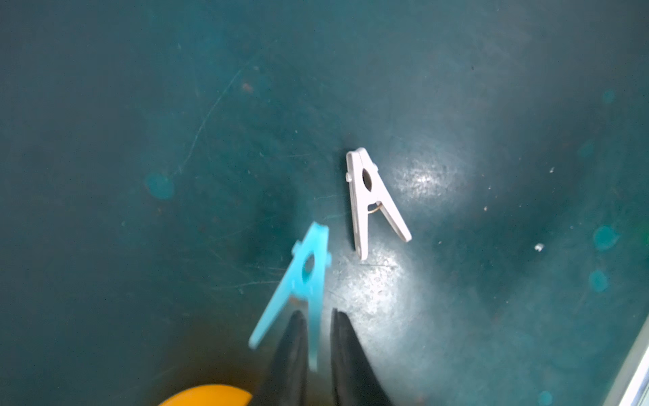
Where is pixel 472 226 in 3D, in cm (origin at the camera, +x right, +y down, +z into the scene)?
(9.2, 1.6, 13.9)

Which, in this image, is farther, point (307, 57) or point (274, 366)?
point (307, 57)

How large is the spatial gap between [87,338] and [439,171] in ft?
0.674

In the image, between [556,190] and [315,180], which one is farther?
[556,190]

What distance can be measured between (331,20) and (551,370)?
257 mm

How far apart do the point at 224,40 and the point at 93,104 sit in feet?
0.219

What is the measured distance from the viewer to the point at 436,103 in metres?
0.128

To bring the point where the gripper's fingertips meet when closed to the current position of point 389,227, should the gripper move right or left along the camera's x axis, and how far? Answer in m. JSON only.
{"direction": "right", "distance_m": 0.038}

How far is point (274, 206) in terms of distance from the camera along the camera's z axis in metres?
0.121

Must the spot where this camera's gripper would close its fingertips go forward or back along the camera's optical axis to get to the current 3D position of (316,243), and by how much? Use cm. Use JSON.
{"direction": "forward", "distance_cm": 3.0}

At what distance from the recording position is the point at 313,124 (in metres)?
0.120

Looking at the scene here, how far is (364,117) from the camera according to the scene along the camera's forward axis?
0.404ft

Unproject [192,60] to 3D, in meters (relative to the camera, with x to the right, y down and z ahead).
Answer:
(-0.062, -0.062, 0.109)

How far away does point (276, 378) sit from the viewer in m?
0.062

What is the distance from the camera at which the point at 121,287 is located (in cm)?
11.5

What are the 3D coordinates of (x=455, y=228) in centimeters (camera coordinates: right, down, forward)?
(8.0, 1.7, 13.7)

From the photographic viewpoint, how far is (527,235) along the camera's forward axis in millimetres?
145

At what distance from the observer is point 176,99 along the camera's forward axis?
110mm

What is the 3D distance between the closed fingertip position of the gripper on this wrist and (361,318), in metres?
0.049

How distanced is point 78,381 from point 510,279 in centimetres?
25.3

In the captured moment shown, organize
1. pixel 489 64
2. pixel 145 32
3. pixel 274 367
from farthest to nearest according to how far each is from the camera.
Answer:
pixel 489 64 > pixel 145 32 > pixel 274 367

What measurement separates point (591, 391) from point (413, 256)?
0.587 feet

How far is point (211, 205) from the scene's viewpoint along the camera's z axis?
0.117 metres

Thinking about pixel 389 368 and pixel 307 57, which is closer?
pixel 307 57

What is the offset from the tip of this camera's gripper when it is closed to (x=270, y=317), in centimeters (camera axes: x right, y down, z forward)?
(-2.9, 1.2, 3.2)

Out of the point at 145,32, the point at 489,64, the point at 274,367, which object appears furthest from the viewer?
the point at 489,64

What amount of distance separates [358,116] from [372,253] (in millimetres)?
72
